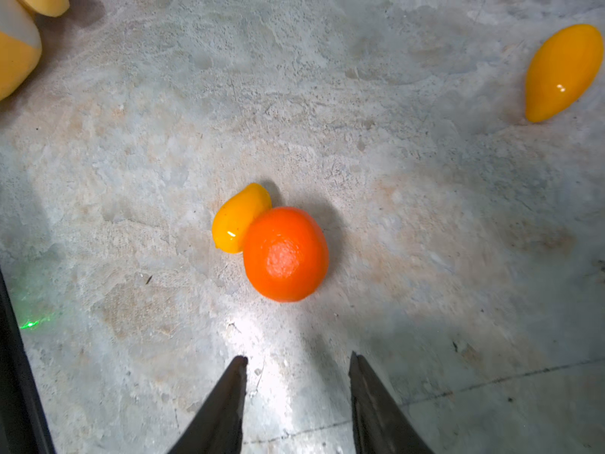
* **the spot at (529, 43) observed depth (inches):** 6
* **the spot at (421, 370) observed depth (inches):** 5
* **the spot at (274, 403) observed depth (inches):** 5
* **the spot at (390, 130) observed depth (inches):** 6
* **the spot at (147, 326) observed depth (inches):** 6
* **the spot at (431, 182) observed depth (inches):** 5
